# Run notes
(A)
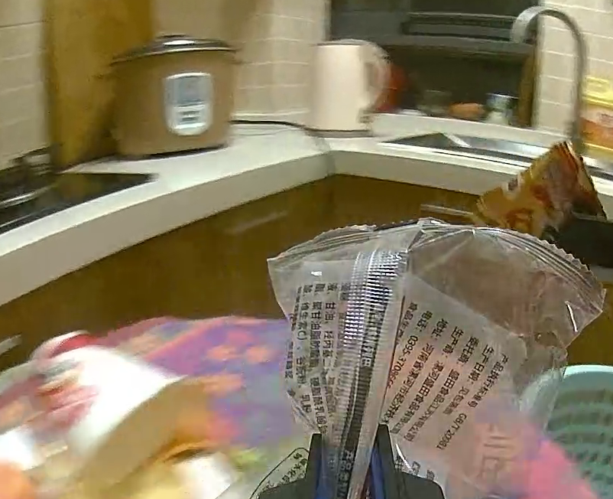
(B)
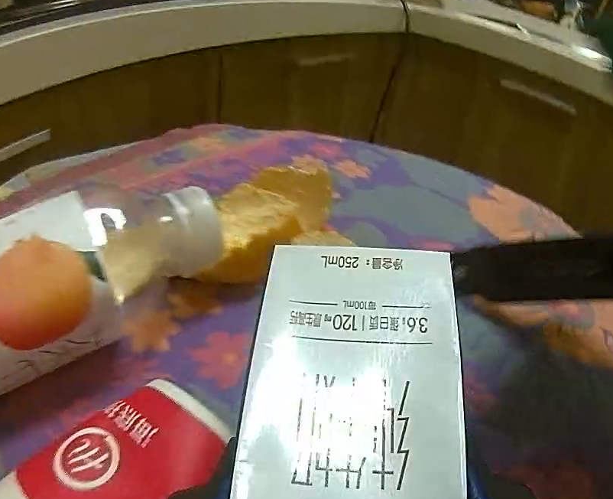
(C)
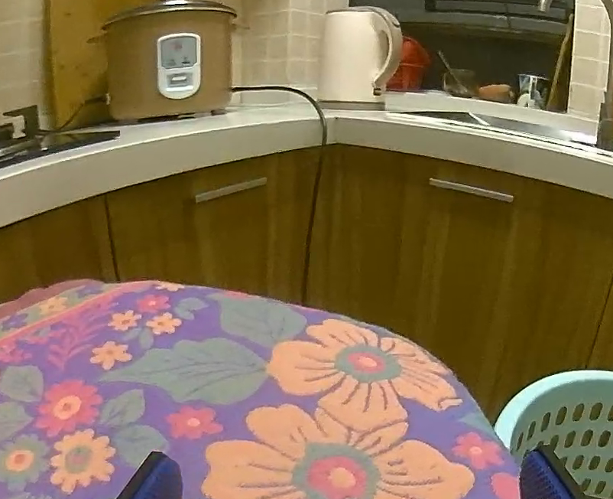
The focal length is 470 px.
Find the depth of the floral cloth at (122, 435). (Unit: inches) 9.1 inches
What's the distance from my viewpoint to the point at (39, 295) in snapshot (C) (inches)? 15.3 inches
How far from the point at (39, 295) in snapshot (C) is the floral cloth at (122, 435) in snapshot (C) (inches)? 8.9 inches
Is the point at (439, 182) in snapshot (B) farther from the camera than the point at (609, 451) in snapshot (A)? no
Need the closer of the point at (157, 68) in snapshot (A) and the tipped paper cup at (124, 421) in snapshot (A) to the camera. the tipped paper cup at (124, 421) in snapshot (A)
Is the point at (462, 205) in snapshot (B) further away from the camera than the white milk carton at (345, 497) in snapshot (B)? yes
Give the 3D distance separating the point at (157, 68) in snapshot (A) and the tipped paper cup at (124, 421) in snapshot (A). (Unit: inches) 31.4 inches
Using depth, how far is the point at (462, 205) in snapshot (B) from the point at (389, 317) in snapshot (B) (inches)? 9.5 inches
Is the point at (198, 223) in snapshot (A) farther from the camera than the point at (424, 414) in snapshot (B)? yes
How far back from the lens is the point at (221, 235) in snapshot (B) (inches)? 8.3 inches
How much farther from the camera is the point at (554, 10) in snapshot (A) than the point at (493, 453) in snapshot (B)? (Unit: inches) 28.3 inches
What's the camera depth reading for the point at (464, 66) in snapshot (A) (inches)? 52.2 inches
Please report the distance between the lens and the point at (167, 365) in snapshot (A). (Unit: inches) 16.1 inches
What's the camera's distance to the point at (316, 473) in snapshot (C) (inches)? 8.1 inches
